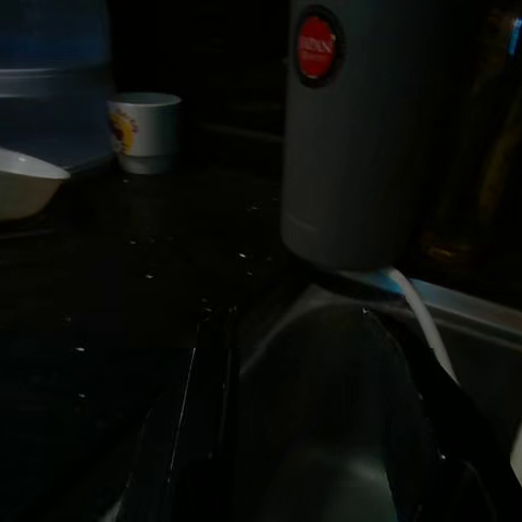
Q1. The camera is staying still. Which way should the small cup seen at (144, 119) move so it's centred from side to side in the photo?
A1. right

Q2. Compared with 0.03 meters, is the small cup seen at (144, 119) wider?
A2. Yes

